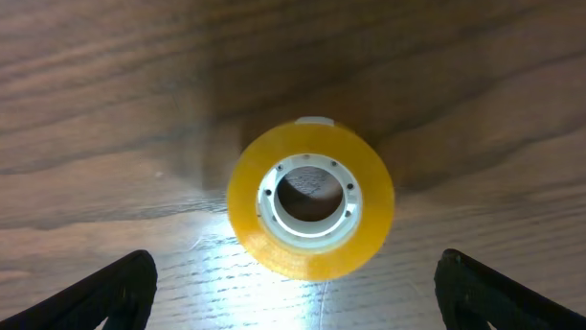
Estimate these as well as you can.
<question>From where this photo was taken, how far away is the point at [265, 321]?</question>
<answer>The range from the camera to the point at [265, 321] is 0.137 meters.</answer>
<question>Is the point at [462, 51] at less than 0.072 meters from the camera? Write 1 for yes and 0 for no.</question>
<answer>0</answer>
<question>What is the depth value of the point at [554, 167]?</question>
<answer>The point at [554, 167] sits 0.112 meters from the camera.</answer>
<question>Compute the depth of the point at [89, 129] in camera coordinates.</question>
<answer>Relative to the camera, the point at [89, 129] sits at a depth of 0.121 meters.</answer>
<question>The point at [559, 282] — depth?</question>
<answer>The point at [559, 282] has a depth from the camera of 0.123 meters.</answer>
